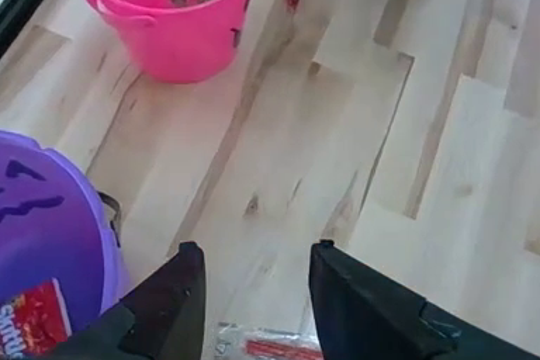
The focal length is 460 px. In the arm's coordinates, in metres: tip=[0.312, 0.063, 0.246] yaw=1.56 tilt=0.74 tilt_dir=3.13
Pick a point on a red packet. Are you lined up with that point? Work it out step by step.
Red packet: pixel (14, 331)
Going straight down, the gripper lands at: (232, 336)
Offset right in the image ≈ -0.158 m
Offset up in the image ≈ 0.001 m
Image right, in the arm's axes = (cos(yaw), sin(yaw)) = (cos(1.56), sin(1.56)) = (0.011, 1.000)
Image up, in the arm's axes = (-sin(yaw), cos(yaw)) = (-1.000, 0.011)
Move = offset right × image right + offset up × image up = -0.158 × (0.011, 1.000) + 0.001 × (-1.000, 0.011) = (-0.003, -0.158) m
New position = tip + move = (0.312, 0.063) + (-0.003, -0.158) = (0.309, -0.095) m
Distance to move = √((-0.003)² + (-0.158)²) = 0.158 m
Lined up (within 0.02 m)? 0.158 ≥ 0.02, so no
